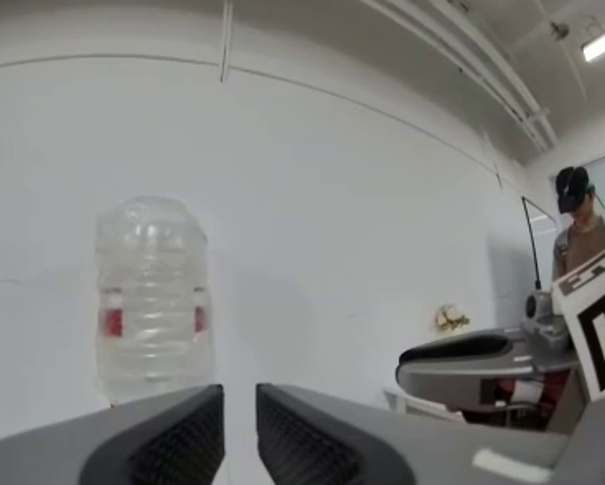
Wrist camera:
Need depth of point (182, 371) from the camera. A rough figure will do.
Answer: It's about 42 centimeters away.
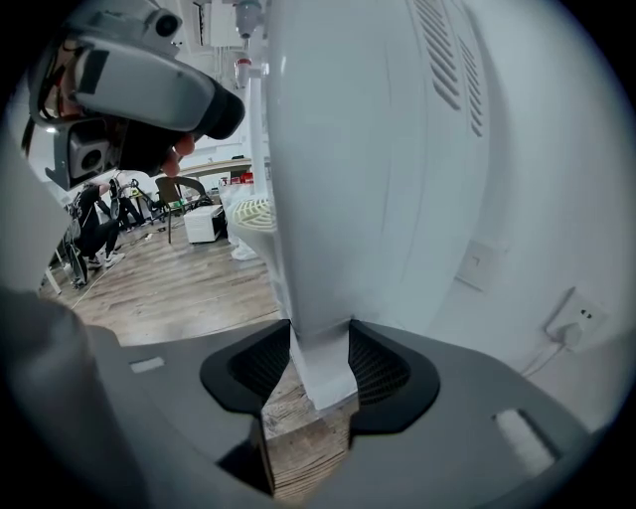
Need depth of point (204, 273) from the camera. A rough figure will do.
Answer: It's about 76 centimeters away.
